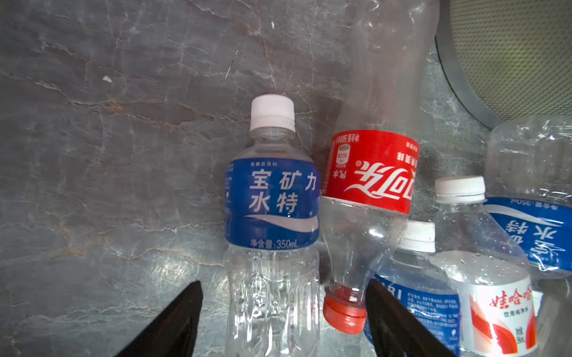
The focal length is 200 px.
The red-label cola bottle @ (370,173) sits 0.08 m from the gripper's fingertips.
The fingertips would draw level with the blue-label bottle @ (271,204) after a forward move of 0.03 m.
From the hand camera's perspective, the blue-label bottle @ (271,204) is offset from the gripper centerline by 0.03 m up.
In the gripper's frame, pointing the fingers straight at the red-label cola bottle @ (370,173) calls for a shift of 0.06 m right and 0.03 m up.
